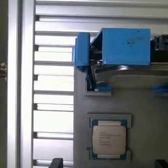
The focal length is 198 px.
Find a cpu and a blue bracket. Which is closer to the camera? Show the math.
Cpu: pixel (109, 139), depth ≈ 25.1 cm
Blue bracket: pixel (125, 47), depth ≈ 10.6 cm
Compare the depths: 10.6 < 25.1
Answer: blue bracket
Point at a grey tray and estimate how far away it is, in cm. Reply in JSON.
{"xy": [157, 130], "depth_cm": 26.1}
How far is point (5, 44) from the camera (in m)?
1.059
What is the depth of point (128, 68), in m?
0.114
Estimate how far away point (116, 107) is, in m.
0.260
